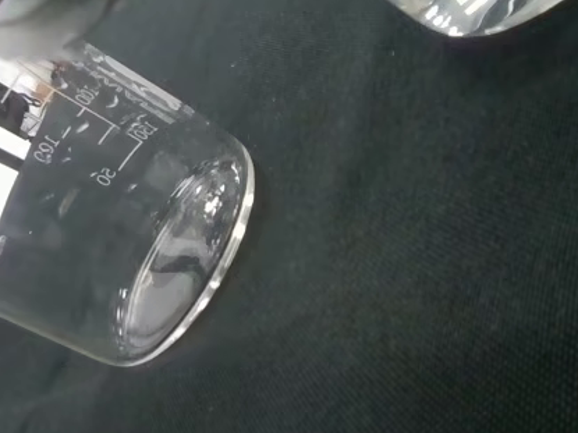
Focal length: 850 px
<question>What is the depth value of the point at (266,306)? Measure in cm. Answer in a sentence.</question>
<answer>Measured from the camera, the point at (266,306) is 15.9 centimetres away.</answer>
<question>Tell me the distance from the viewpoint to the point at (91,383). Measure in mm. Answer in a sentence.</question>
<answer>The estimated depth of the point at (91,383) from the camera is 216 millimetres.</answer>
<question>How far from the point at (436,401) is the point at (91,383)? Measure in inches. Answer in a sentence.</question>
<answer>The direct distance between the point at (91,383) and the point at (436,401) works out to 5.1 inches.</answer>
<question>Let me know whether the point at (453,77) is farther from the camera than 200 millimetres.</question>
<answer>nope</answer>
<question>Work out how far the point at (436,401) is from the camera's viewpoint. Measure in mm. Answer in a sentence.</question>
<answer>The depth of the point at (436,401) is 108 millimetres.</answer>
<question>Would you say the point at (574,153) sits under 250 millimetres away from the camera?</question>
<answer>yep</answer>
